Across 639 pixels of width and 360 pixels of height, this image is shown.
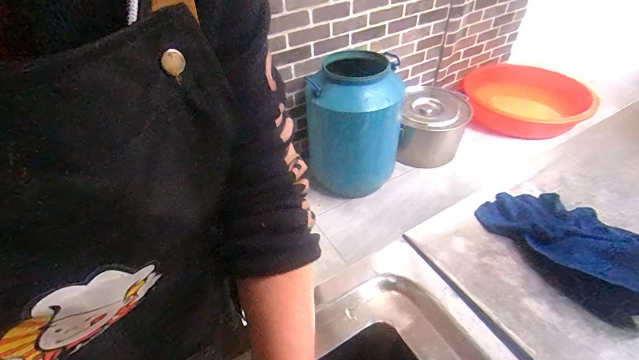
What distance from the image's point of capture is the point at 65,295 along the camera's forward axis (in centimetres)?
16.2

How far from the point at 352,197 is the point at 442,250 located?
1113 millimetres

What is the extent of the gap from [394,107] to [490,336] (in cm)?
106.5

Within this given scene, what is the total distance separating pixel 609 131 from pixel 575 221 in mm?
738

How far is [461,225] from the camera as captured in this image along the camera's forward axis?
0.422 meters

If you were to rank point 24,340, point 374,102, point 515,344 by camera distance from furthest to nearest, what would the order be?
point 374,102
point 515,344
point 24,340

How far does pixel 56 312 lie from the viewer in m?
0.165

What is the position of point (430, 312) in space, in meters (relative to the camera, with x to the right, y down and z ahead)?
(0.118, 0.140, 0.357)

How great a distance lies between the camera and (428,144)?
1576mm

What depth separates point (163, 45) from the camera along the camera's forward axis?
0.166 m

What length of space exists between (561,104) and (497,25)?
2.073 feet

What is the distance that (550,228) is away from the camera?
385 mm

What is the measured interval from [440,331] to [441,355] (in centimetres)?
2.4

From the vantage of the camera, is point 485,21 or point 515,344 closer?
point 515,344

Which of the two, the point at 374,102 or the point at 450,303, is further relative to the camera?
the point at 374,102

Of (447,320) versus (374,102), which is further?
(374,102)

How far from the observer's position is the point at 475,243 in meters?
0.401

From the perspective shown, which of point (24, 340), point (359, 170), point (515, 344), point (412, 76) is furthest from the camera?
point (412, 76)

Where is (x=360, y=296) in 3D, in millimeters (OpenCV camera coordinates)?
(45, 128, 370)

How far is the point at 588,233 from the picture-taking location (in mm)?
366

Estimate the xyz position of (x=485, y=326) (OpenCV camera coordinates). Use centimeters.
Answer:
(16.7, 14.8, 34.0)

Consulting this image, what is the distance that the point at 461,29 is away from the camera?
1.880 metres

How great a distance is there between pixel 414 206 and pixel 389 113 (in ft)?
1.298
